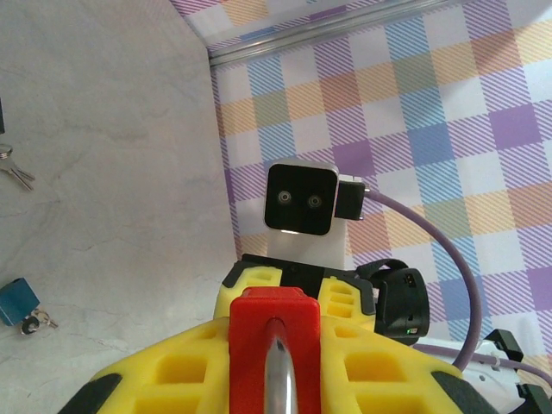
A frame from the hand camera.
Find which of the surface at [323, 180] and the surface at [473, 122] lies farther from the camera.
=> The surface at [473, 122]
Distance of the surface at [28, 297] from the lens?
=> Around 0.249 m
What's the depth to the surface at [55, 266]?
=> Around 0.289 m
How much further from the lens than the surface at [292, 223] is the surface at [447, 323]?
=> Around 0.537 m
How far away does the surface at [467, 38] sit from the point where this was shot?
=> Around 0.774 m
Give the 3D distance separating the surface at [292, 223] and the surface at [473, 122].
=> Around 0.739 m
